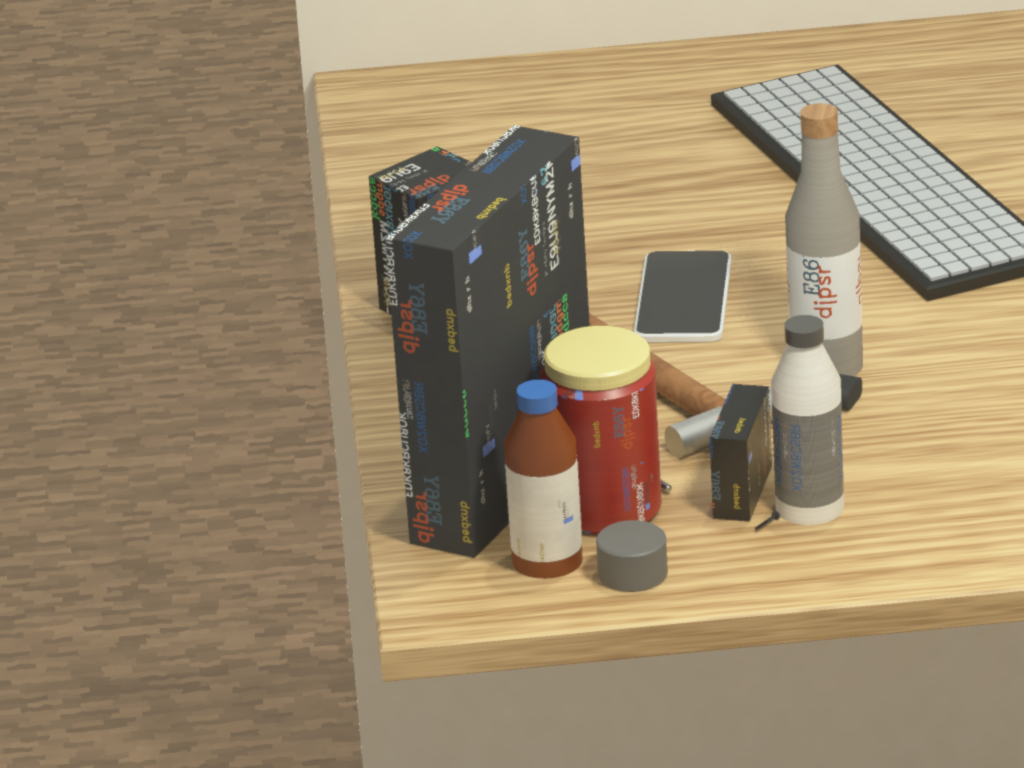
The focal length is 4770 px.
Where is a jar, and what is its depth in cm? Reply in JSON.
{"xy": [609, 421], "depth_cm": 364.6}
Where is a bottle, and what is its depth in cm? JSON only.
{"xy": [542, 486], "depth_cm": 360.9}
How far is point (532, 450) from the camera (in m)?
3.60
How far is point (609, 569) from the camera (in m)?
3.62
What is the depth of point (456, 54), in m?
4.48
